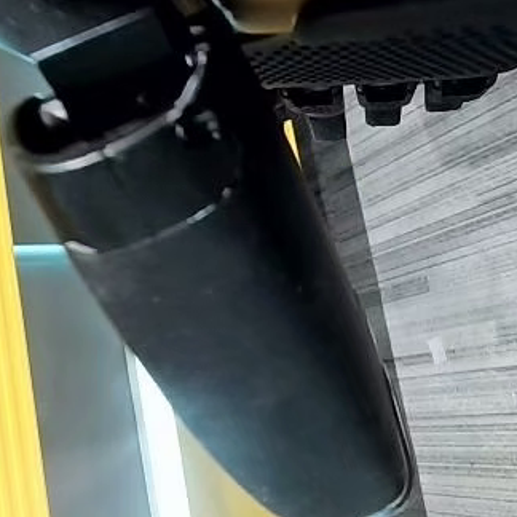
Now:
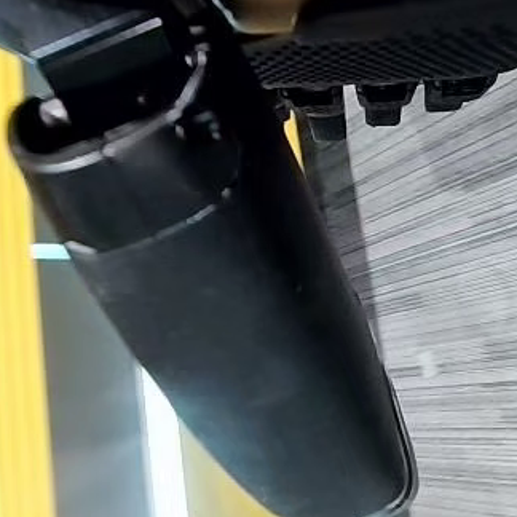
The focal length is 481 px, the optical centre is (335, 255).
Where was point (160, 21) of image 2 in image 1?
on the gripper
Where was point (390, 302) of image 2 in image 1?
[395, 288]
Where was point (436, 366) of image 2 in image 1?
[447, 352]
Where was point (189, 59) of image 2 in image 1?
on the gripper
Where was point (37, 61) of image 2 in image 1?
on the gripper
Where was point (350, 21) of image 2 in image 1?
on the gripper
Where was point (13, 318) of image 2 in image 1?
out of view
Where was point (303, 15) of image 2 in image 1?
on the gripper
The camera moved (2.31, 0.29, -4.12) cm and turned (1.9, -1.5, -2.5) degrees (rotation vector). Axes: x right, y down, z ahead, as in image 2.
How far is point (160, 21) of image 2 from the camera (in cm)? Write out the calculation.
Match in image 1: it moves with the camera, so can't triangulate
Estimated depth ≈ 5.2 cm
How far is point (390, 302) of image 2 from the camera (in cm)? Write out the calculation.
Match in image 1: (395, 288)
Lens distortion: small
Corrected for the turn = (395, 288) rotated by (-1.9, 1.5, 2.5) degrees = (406, 307)
Parallax in x = 406 − 390 = 16 px
Pixels from centre = 406 − 335 = 71 px
Depth = (focal length × move right − pixels from centre × move ahead) ÷ parallax = (481 × 2.31 − 71 × (-4.12)) ÷ 16 = (1111.11 − (-292.52)) ÷ 16 = 1403.63 ÷ 16 = 87.7 cm
